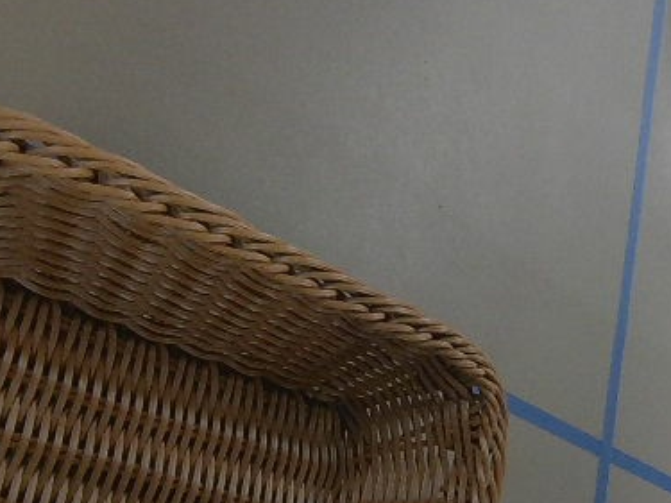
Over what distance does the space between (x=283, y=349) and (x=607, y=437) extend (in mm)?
255

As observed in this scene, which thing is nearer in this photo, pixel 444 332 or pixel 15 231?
pixel 15 231

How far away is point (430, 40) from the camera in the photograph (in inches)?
18.13

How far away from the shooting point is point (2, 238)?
0.894 feet

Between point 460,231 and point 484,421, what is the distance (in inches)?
5.45

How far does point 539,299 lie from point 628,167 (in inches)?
5.66

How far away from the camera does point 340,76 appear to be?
41.7cm

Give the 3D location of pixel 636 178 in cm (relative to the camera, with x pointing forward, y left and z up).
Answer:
(55.9, -20.7, 5.1)

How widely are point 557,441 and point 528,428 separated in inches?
0.97

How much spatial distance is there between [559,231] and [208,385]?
26.1cm

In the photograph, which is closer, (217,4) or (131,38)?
(131,38)

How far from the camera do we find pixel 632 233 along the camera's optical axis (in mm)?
544

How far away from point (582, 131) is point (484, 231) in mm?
127

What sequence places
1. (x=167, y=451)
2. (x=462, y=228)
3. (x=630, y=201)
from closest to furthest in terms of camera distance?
(x=167, y=451) → (x=462, y=228) → (x=630, y=201)

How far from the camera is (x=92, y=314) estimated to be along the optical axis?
0.993ft

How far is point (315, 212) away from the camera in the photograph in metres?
0.391

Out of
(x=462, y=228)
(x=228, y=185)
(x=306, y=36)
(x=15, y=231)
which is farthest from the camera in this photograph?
(x=462, y=228)

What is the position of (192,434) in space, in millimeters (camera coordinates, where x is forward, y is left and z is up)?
(314, 53, -68)

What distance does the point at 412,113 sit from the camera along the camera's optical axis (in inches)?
17.38

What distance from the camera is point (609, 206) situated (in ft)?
1.752

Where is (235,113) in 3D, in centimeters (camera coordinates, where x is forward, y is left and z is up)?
(37.5, 4.4, 6.1)

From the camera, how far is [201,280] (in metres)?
0.292
